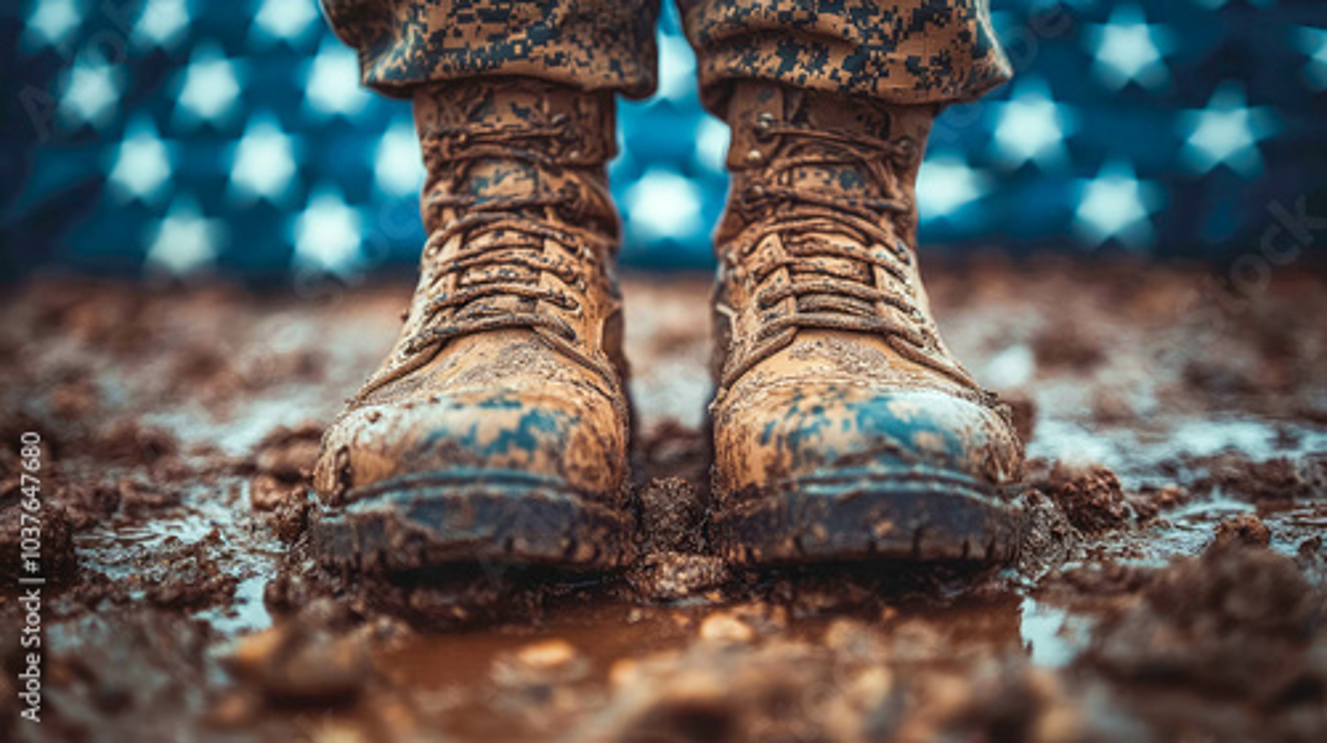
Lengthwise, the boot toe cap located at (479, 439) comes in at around 10.6 centimetres.
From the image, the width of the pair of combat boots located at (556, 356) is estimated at 21.7 centimetres.
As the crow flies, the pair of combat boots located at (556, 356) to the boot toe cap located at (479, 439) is 7.5 centimetres.
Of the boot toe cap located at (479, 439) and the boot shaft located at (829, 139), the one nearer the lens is the boot toe cap.
